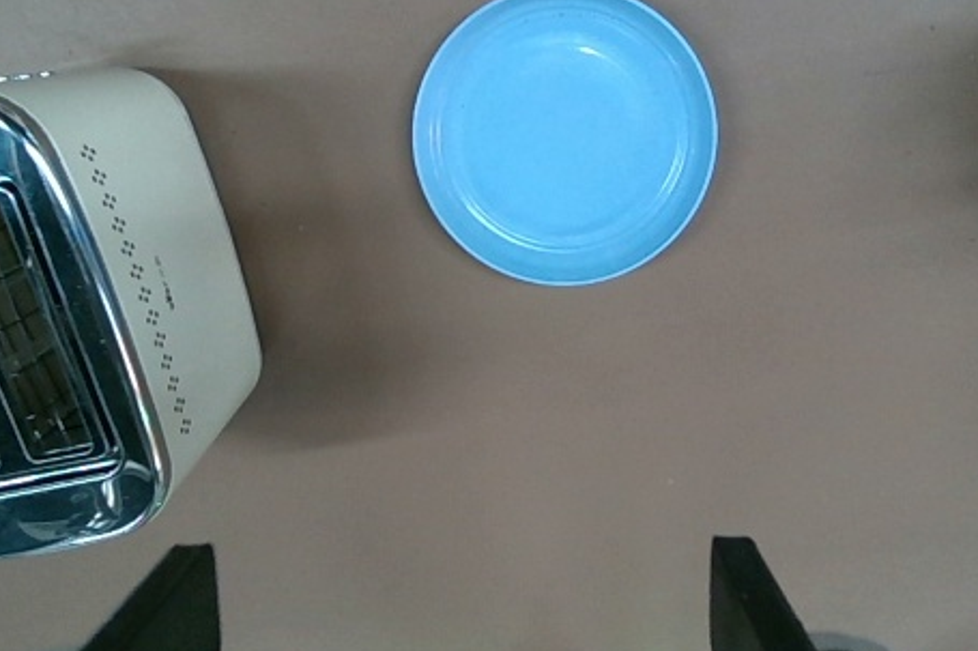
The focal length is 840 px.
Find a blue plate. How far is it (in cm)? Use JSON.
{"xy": [566, 114], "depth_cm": 55.1}
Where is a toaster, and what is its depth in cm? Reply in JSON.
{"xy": [54, 200], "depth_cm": 39.8}
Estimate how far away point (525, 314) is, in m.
0.599
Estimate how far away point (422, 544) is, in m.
0.651
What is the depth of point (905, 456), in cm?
62.5
